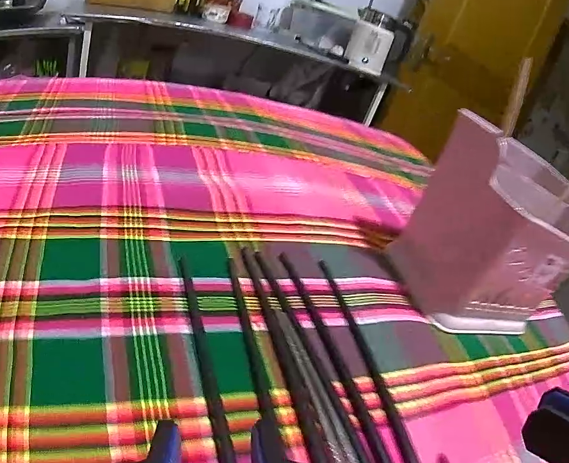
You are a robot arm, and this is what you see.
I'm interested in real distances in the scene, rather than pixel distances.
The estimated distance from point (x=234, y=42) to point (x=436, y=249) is one hundred forty-two centimetres.
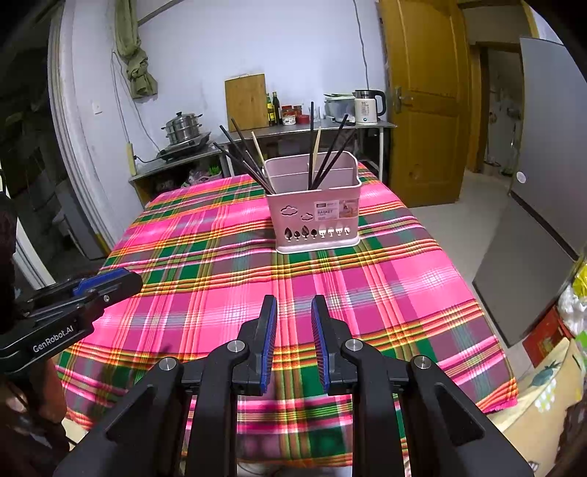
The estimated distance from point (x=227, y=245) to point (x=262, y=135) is one hundred five centimetres.
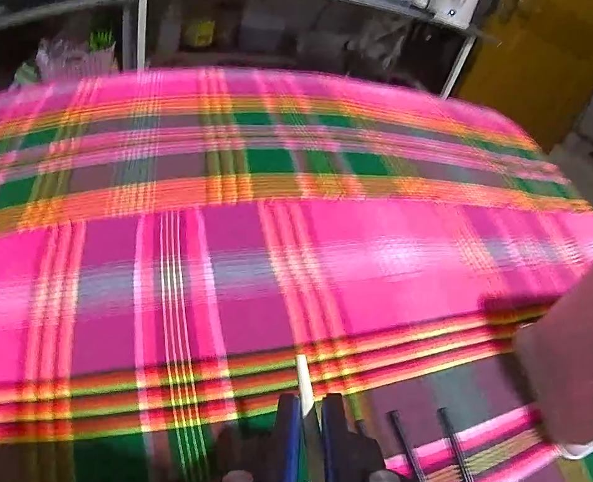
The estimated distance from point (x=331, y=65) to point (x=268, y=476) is one hundred forty-six centimetres.
